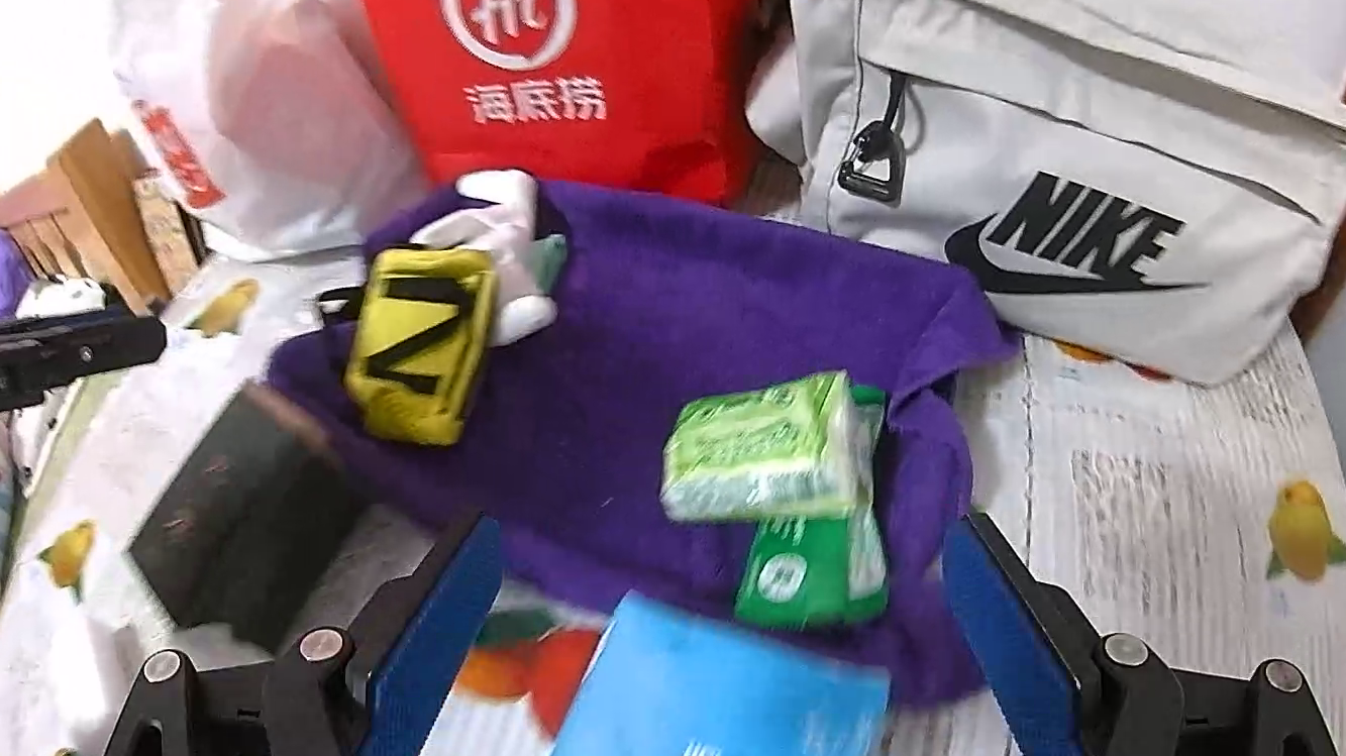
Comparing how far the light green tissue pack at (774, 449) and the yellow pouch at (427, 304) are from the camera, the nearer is the light green tissue pack.
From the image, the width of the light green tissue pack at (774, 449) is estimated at 4.9 centimeters.
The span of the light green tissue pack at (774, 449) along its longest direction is 7.4 centimeters.
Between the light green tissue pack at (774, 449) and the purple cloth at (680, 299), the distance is 13.6 centimeters.
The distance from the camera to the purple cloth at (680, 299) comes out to 33.9 centimeters.
